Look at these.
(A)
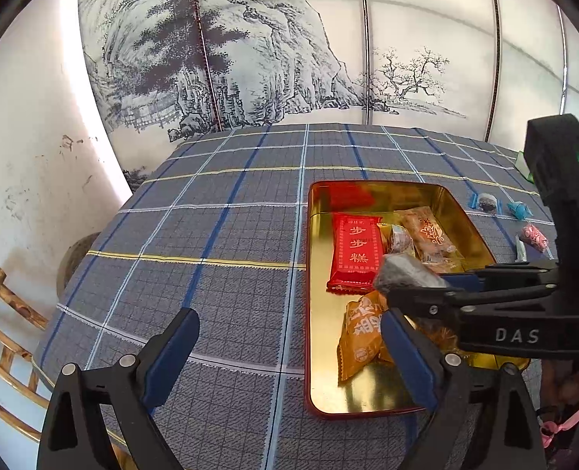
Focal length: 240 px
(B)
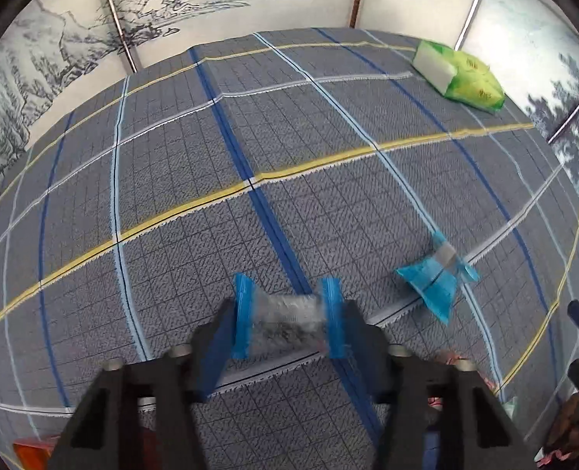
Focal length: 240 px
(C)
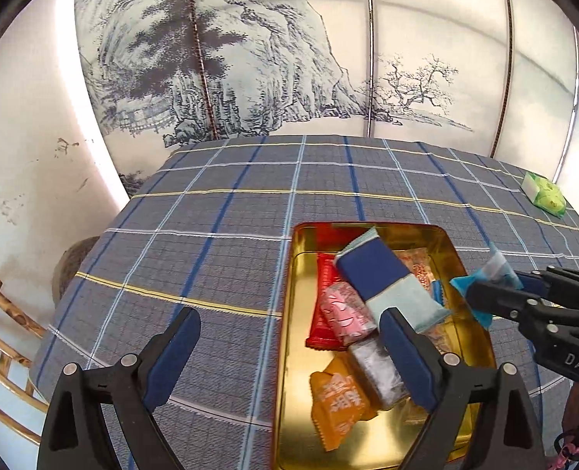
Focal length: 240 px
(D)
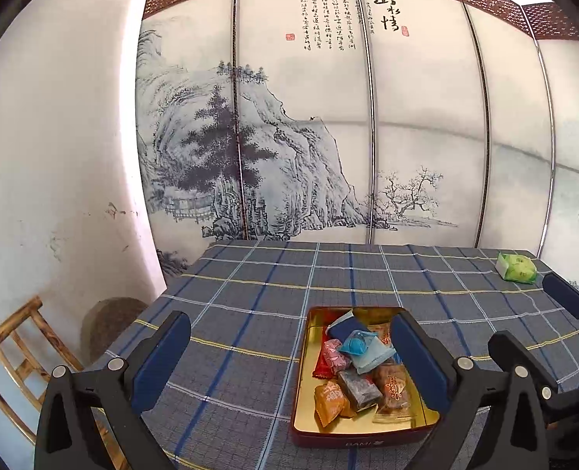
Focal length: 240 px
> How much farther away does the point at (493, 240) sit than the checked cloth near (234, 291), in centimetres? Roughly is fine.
About 22 centimetres
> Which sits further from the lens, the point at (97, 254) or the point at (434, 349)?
The point at (97, 254)
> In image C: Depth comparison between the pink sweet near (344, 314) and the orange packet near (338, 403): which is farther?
The pink sweet
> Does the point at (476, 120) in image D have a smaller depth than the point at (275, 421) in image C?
No
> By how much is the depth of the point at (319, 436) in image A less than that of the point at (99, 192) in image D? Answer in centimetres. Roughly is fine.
63 centimetres
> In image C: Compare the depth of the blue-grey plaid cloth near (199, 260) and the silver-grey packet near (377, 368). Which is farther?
The blue-grey plaid cloth
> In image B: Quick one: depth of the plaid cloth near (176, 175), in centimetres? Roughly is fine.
About 16 centimetres
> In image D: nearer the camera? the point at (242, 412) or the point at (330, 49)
The point at (242, 412)
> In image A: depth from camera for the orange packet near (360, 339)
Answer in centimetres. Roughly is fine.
About 15 centimetres
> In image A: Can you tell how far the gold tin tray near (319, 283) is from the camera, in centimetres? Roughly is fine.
About 22 centimetres
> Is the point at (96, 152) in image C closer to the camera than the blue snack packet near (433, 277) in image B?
No
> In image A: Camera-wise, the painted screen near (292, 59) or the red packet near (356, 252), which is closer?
The red packet
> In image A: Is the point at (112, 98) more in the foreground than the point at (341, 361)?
No
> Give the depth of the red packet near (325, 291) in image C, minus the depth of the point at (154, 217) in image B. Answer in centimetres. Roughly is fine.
5 centimetres
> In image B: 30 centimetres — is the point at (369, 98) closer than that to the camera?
Yes
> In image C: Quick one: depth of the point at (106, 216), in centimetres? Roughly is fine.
About 82 centimetres
